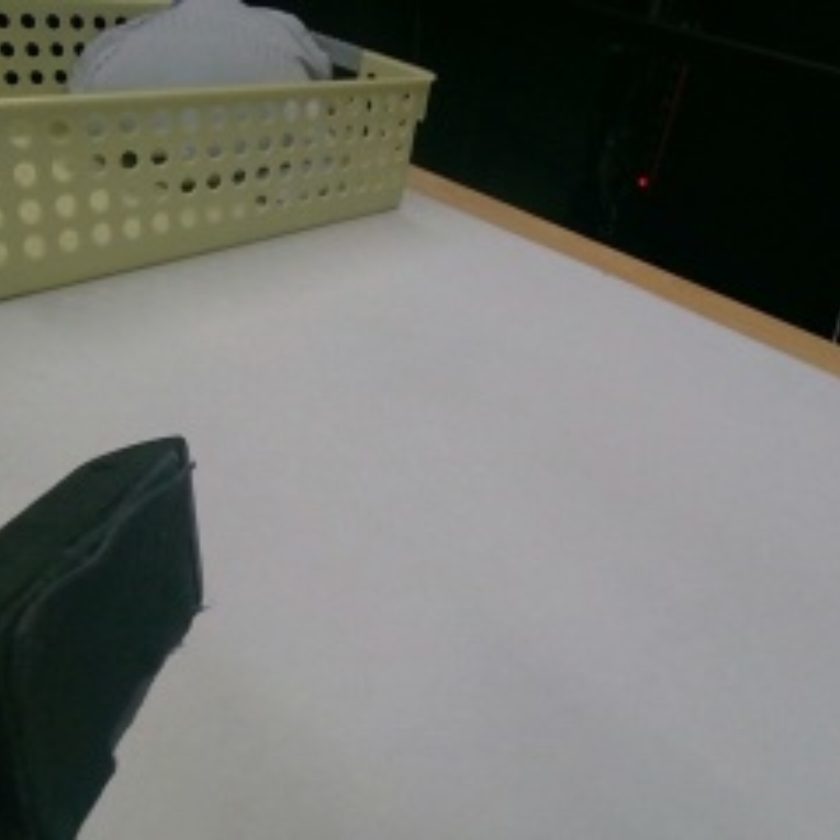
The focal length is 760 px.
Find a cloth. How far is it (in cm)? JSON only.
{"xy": [197, 50], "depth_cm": 42.9}
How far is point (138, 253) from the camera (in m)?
0.357
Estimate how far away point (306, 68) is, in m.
0.480
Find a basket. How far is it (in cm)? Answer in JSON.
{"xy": [110, 176], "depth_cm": 32.6}
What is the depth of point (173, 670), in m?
0.189
